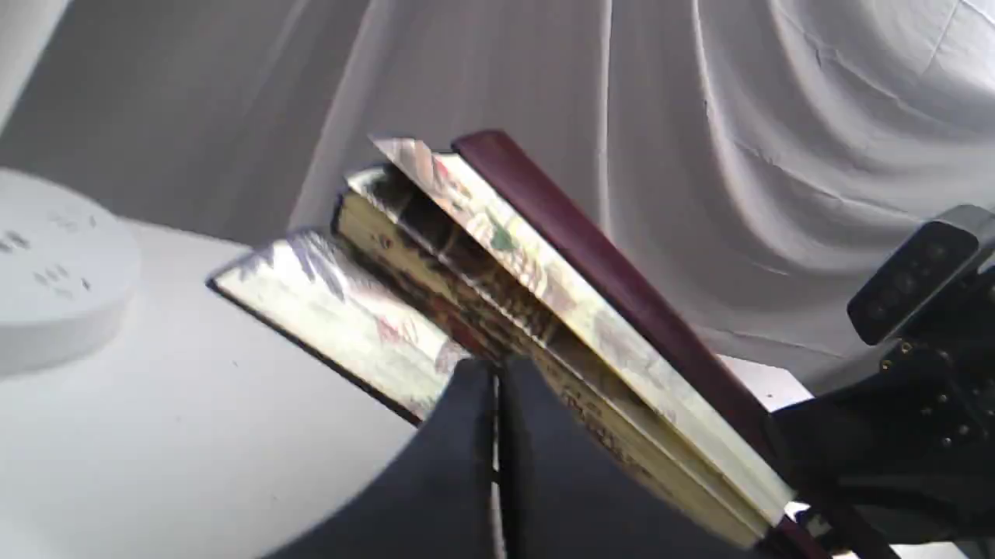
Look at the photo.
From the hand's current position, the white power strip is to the left.
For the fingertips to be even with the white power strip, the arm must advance 8.9 inches.
